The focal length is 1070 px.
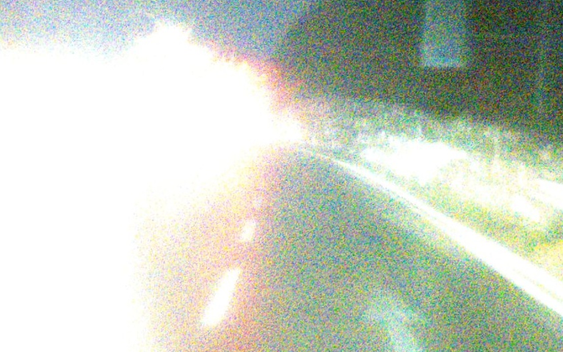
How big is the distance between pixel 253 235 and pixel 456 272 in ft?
15.2

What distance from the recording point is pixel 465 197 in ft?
65.8

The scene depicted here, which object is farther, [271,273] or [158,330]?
[271,273]

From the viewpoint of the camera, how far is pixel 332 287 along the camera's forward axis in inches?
394

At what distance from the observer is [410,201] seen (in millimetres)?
21462

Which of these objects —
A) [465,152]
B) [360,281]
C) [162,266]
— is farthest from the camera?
[465,152]

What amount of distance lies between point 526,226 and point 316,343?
7452 millimetres

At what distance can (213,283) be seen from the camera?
10.2 metres

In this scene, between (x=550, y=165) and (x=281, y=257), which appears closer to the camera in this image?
(x=281, y=257)

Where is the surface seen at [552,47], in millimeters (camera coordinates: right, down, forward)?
(3320, -1495, 12918)

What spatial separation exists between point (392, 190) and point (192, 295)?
626 inches

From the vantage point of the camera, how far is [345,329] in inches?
310

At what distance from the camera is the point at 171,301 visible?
943 centimetres

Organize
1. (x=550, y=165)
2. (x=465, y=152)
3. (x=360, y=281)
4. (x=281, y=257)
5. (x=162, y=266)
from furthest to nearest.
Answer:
(x=465, y=152) → (x=550, y=165) → (x=281, y=257) → (x=162, y=266) → (x=360, y=281)

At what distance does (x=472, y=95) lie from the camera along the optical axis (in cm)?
3854

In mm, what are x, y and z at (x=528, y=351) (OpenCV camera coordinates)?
(1655, 1123, 7173)

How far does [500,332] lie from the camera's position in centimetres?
795

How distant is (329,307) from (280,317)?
0.53 m

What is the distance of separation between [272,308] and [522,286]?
8.18 ft

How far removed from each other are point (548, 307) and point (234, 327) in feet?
9.05

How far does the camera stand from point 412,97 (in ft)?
160

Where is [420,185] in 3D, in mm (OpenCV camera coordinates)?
(3166, 225, 24253)

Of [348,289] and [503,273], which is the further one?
[503,273]
